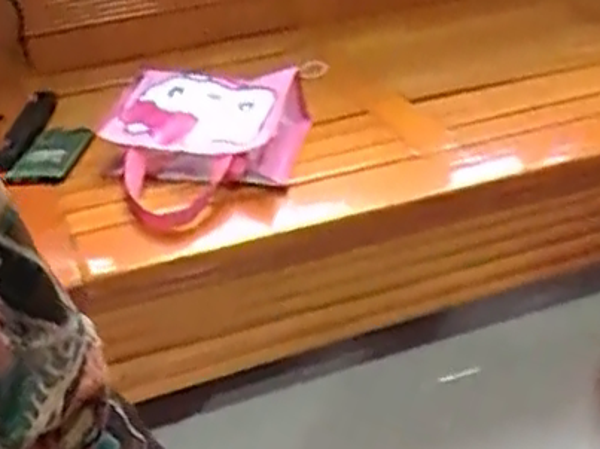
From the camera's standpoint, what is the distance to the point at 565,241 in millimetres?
1189

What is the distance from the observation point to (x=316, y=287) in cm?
105.2

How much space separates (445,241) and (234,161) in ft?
0.98

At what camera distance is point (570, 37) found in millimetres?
1412

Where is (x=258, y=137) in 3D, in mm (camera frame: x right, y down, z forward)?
(-55, -116, 1104)

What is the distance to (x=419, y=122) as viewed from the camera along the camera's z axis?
1223 millimetres

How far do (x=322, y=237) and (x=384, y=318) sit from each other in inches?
6.78

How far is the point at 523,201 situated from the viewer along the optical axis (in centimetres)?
110.9

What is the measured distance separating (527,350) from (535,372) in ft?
0.14

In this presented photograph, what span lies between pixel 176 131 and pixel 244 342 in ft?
0.96

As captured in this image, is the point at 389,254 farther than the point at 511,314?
No

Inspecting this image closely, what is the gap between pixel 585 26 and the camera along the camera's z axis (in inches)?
53.31

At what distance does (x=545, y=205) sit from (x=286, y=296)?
37.1 cm

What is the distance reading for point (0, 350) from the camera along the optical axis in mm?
251

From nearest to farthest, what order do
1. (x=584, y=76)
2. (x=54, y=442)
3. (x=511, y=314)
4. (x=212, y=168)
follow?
1. (x=54, y=442)
2. (x=212, y=168)
3. (x=584, y=76)
4. (x=511, y=314)

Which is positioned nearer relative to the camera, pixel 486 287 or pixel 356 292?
pixel 356 292

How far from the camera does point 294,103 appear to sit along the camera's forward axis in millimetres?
1183

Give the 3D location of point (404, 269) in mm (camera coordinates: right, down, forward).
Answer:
(136, 59, 1094)

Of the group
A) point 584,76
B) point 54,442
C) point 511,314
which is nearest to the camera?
point 54,442

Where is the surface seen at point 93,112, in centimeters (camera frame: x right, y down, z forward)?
(-29.5, -16.0, 117.6)

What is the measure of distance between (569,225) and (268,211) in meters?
0.43

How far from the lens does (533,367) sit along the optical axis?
139.1 centimetres
